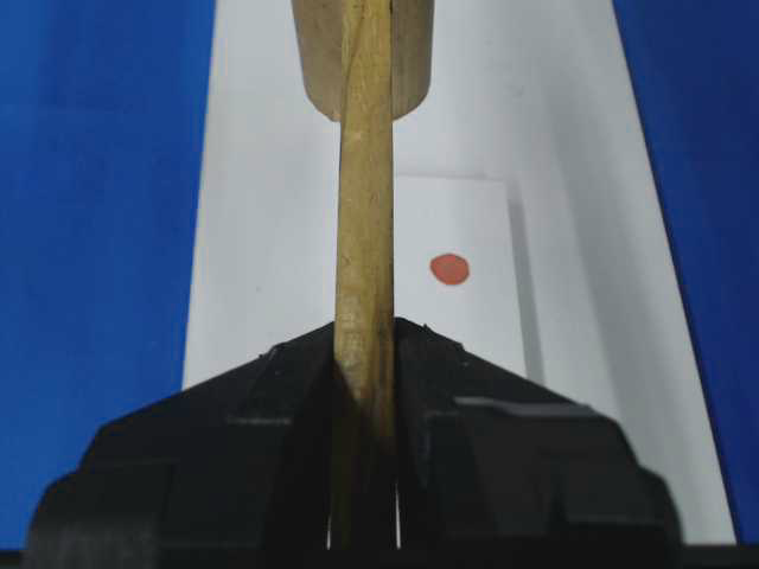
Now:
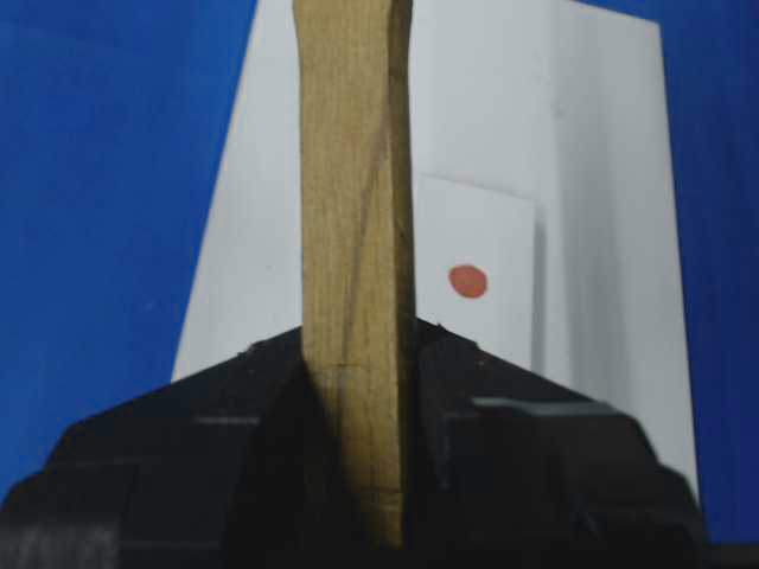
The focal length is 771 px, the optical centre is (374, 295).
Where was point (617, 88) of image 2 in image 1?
[580, 61]
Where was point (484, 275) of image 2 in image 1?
[466, 262]
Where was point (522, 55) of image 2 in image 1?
[482, 46]
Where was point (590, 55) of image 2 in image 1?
[549, 34]
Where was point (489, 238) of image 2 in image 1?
[470, 226]
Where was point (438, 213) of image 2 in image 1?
[417, 210]
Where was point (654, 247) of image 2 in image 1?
[638, 208]
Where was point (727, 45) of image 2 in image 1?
[686, 0]
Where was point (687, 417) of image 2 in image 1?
[694, 368]
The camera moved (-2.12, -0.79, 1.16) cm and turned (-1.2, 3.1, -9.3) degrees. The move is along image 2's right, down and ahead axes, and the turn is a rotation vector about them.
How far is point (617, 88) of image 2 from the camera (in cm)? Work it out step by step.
Match in image 1: (580, 61)
Lens distortion: small
Without the rotation = (580, 61) rotated by (1.2, -3.1, 9.3) degrees = (573, 80)
Shift in x = 573 − 617 = -44 px
Pixels from centre = 573 − 374 = 199 px
Depth = (focal length × move right − pixels from centre × move ahead) / shift = (771 × (-2.12) − 199 × 1.16) / (-44) = (-1634.52 − 230.84) / (-44) = -1865.36 / (-44) = 42.4 cm
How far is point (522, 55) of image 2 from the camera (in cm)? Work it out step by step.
Match in image 1: (482, 46)
Lens distortion: small
Without the rotation = (482, 46) rotated by (1.2, -3.1, 9.3) degrees = (480, 47)
Shift in x = 480 − 522 = -42 px
Pixels from centre = 480 − 374 = 106 px
Depth = (focal length × move right − pixels from centre × move ahead) / shift = (771 × (-2.12) − 106 × 1.16) / (-42) = (-1634.52 − 122.96) / (-42) = -1757.48 / (-42) = 41.8 cm
